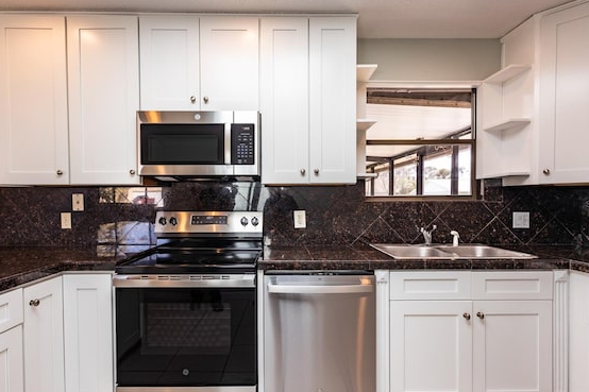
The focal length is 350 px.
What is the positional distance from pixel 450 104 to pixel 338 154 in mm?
1062

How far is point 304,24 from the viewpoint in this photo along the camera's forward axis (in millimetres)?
2088

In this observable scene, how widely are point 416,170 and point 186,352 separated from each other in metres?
1.90

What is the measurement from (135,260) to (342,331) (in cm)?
118

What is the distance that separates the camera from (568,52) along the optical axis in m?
2.05

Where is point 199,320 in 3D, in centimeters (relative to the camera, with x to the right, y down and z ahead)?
(-48, 62, 172)

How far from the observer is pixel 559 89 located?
2.07 metres

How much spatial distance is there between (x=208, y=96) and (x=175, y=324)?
129 centimetres

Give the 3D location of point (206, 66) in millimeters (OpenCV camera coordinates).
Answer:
(-521, -765, 2062)

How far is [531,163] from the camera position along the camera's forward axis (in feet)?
7.04

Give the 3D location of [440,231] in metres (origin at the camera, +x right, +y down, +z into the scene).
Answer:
(1.02, 0.25, 2.47)

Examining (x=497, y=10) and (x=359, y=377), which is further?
(x=497, y=10)

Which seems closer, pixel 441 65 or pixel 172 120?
pixel 172 120

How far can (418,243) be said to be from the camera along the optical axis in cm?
245

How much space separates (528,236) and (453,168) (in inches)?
26.9

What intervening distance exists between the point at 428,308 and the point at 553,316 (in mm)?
657

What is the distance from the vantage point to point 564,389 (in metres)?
1.87

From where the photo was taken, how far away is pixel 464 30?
7.78 feet

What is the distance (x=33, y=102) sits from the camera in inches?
79.9

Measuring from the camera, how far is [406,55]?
248cm

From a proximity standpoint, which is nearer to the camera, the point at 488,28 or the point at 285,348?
the point at 285,348
